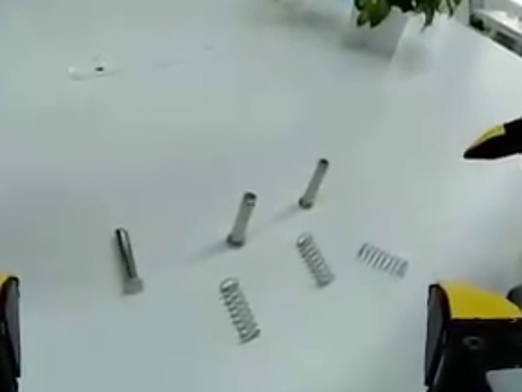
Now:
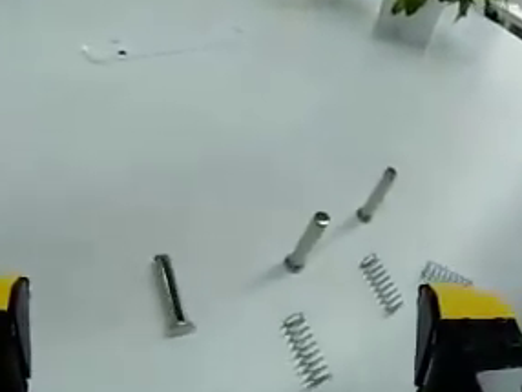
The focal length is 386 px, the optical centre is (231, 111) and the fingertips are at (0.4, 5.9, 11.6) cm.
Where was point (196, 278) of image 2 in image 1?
[148, 247]
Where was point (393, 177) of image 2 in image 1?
[326, 168]
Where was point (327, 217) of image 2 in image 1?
[254, 197]
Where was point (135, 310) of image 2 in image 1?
[98, 274]
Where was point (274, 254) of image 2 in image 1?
[218, 232]
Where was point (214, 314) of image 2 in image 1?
[162, 278]
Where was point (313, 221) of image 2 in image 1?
[243, 201]
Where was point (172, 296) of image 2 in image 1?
[127, 260]
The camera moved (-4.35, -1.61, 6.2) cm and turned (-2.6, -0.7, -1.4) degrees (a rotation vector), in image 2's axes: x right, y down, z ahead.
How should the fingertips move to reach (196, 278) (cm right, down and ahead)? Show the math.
Same point in image 1: (148, 247)
Lens distortion: noticeable, but triangulation still works here
Without the rotation = (148, 247) rotated by (2.6, 0.7, 1.4) degrees = (151, 225)
Parallax in y = 225 - 278 = -53 px
Pixels from centre = 225 - 111 = 114 px
Depth = (focal length × move down - pixels from centre × move ahead) / parallax = (386 × (-1.61) - 114 × 6.2) / (-53) = (-621.46 - 706.8) / (-53) = -1328.26 / (-53) = 25.1 cm
Right of the camera ≈ -2.4 cm
Down from the camera ≈ 11.6 cm
Offset = (right, down, depth) - fingertips = (-2.4, 11.6, 25.1) - (0.4, 5.9, 11.6) = (-2.8, 5.7, 13.5) cm
Between the fingers? no
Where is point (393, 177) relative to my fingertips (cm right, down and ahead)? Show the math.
Same point in image 1: (326, 168)
Lens distortion: too large to triangulate
Depth by eye ≈ 30.5 cm
Right of the camera ≈ 13.8 cm
Down from the camera ≈ 5.7 cm
Offset = (right, down, depth) - fingertips = (13.8, 5.7, 30.5) - (0.4, 5.9, 11.6) = (13.4, -0.2, 18.9) cm
Between the fingers? no
